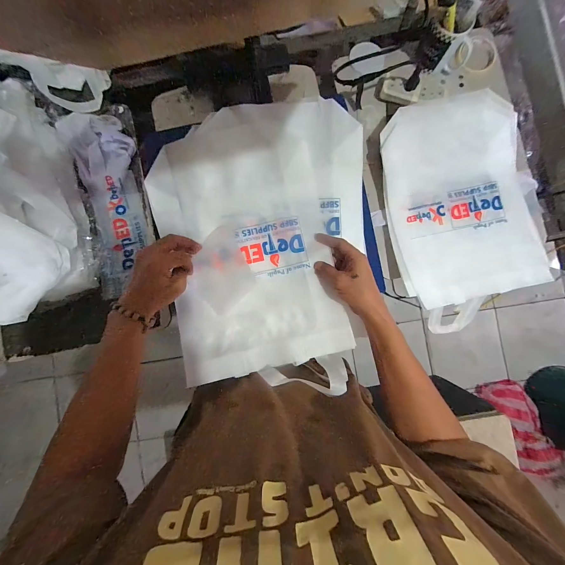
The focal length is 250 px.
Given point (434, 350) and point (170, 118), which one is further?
point (434, 350)

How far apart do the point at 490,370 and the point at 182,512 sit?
1.555m

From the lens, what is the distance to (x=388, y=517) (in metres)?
0.192

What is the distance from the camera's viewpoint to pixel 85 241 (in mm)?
542

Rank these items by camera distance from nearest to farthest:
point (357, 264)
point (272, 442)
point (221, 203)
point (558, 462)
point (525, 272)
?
point (272, 442) < point (357, 264) < point (221, 203) < point (525, 272) < point (558, 462)

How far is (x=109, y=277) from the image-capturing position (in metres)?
0.576

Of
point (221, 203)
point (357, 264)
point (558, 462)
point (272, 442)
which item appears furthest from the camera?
point (558, 462)

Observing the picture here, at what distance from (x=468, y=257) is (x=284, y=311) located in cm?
43.8

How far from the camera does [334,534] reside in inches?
7.33

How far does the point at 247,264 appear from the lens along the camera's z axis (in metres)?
0.446

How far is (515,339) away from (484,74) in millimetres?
1257

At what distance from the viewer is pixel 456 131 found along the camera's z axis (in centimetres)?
53.5

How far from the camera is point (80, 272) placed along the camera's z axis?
522 mm

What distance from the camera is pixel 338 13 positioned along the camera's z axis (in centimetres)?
59.1

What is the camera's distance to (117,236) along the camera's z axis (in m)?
0.579

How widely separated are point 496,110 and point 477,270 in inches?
13.74

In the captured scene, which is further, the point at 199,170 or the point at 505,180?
the point at 505,180

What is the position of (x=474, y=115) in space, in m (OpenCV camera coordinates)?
(0.413, -0.358, 0.540)

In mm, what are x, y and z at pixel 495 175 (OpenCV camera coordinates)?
(471, -236, 556)

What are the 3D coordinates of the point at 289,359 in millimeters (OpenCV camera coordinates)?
(13, 130, 425)

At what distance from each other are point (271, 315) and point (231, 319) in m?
0.070

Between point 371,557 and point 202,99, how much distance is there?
0.789 m

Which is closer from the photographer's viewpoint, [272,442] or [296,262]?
[272,442]
